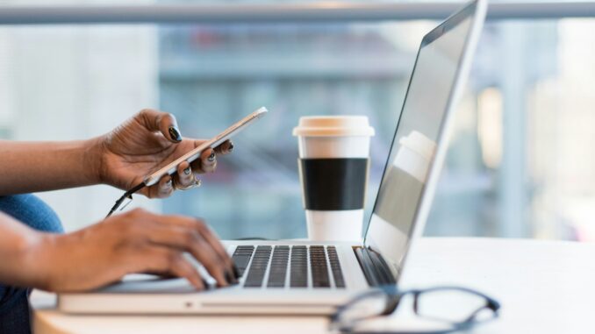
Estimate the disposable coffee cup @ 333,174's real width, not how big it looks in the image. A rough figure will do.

8 cm

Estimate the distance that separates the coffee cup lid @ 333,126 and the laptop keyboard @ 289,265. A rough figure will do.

29 cm

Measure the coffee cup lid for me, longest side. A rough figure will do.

9 cm

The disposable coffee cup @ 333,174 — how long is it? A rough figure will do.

14 cm

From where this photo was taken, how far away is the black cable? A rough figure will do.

108 cm

